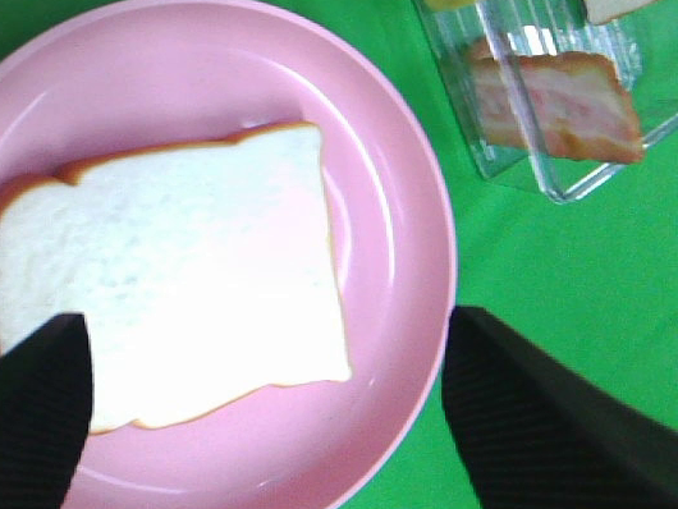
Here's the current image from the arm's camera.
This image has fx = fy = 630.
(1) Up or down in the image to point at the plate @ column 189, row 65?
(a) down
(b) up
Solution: (b) up
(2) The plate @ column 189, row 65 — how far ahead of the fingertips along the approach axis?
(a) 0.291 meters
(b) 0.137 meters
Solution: (b) 0.137 meters
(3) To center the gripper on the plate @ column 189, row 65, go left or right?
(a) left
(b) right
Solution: (a) left
